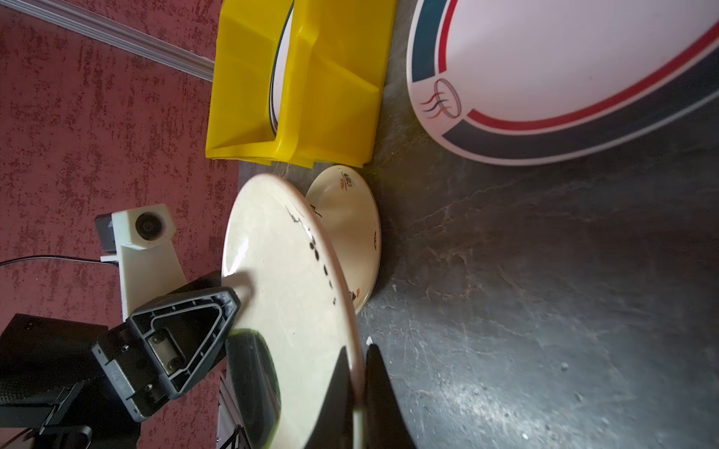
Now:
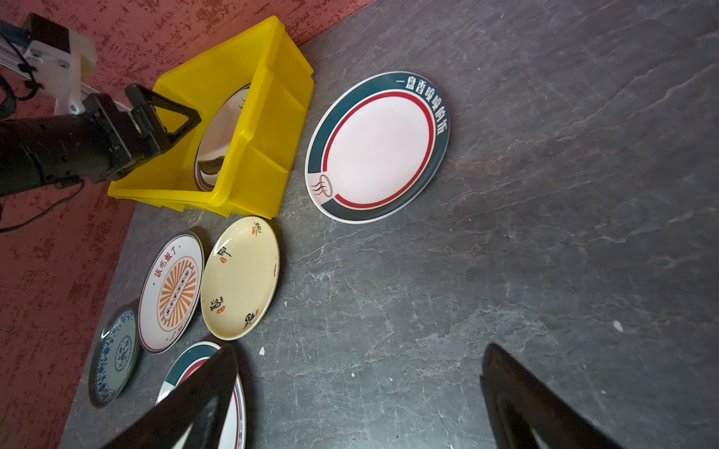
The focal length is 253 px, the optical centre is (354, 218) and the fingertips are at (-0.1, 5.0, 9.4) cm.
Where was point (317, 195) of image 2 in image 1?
[432, 118]
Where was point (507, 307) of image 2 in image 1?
out of view
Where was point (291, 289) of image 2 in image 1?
[400, 268]
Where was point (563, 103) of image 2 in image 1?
out of view
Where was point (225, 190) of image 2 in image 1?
[292, 132]
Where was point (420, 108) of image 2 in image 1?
out of view
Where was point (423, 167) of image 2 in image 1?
out of view
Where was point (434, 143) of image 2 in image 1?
out of view
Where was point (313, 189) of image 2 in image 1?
[424, 109]
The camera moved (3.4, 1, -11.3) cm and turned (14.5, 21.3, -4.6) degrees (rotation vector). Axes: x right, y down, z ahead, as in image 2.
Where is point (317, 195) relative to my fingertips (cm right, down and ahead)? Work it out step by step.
Match in image 1: (432, 118)
Lens distortion: small
With the camera's turn undone = (432, 118) rotated by (-14.5, -21.3, 4.6) degrees = (338, 192)
Disparity in x = 338 - 317 = 21 px
Pixels from centre = 338 - 354 = -16 px
Depth = (focal length × move right - pixels from centre × move ahead) / disparity = (253 × 3.4 - (-16) × (-11.3)) / 21 = (860.2 - 180.8) / 21 = 679.4 / 21 = 32.4 cm
Right of the camera ≈ -4.8 cm
Down from the camera ≈ -2.7 cm
From the fingertips = (right, down, depth) - fingertips = (-4.8, -2.7, 32.4) - (-0.1, 5.0, 9.4) = (-4.7, -7.7, 23.0) cm
Would closing now pinch that exact spot? no
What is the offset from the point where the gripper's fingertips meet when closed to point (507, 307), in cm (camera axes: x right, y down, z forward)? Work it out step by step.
Match in image 1: out of view, so can't triangulate
Estimated depth ≈ 19.6 cm
Right of the camera ≈ 11.9 cm
Down from the camera ≈ 6.5 cm
From the fingertips = (right, down, depth) - fingertips = (11.9, 6.5, 19.6) - (-0.1, 5.0, 9.4) = (12.0, 1.5, 10.2) cm
Would closing now pinch that exact spot? no
